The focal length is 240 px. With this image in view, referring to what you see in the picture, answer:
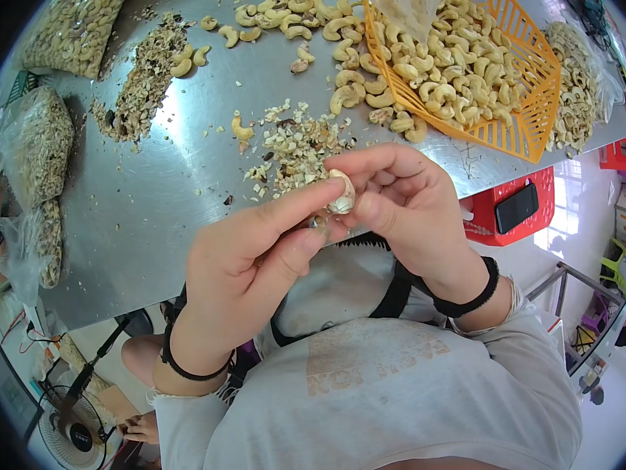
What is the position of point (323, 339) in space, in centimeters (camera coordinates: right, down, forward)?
(0.9, 10.0, 21.7)

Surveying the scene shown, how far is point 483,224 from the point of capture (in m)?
0.49

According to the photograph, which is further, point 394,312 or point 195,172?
point 394,312

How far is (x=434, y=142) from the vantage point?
0.20m

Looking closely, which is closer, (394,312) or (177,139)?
(177,139)

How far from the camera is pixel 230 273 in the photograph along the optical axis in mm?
108

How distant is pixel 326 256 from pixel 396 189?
203 millimetres

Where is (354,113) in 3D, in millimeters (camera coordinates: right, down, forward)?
(37, -112, 200)

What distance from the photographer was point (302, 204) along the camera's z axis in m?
0.11

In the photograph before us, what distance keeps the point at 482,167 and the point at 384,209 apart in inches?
7.24

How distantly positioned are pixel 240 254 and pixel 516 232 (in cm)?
66.0

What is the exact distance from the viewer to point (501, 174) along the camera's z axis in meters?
0.21

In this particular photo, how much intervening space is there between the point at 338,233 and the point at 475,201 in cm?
53.1

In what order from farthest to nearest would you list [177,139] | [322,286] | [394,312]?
[322,286] → [394,312] → [177,139]

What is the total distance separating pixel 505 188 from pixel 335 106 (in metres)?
0.49

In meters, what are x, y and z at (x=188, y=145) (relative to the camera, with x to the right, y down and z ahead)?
(-0.126, -0.089, 0.207)

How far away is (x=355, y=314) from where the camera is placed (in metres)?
0.26

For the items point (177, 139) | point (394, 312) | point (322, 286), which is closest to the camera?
point (177, 139)

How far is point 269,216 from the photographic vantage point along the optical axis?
10.8 cm

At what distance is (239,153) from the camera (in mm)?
210

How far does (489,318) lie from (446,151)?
18.5cm

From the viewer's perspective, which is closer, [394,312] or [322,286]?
[394,312]

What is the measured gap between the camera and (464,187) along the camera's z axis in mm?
216
